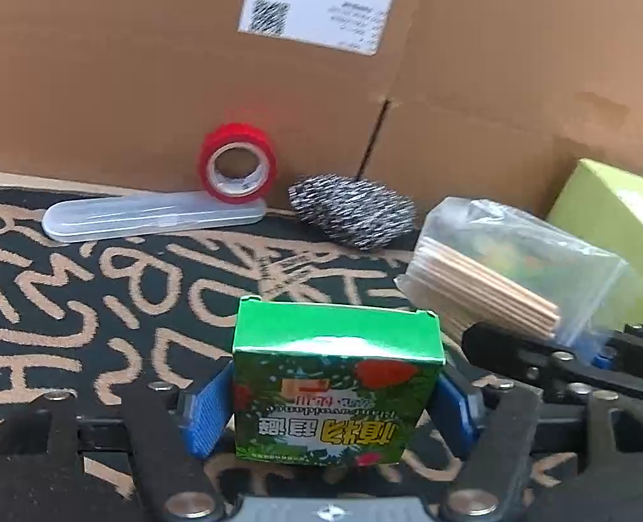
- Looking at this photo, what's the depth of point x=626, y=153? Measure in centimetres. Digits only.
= 34.5
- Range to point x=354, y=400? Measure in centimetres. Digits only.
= 12.3
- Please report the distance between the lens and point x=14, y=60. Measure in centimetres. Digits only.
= 21.6
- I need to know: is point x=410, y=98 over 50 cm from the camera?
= Nope
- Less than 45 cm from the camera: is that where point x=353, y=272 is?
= Yep
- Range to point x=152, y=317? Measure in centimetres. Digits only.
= 20.9
